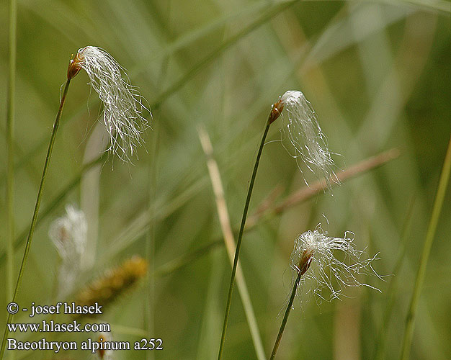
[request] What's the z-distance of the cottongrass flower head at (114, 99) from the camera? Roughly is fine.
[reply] 15 centimeters.
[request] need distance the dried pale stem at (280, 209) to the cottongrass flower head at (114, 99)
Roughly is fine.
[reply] 8 centimeters.
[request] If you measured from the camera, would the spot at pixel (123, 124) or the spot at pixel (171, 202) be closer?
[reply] The spot at pixel (123, 124).
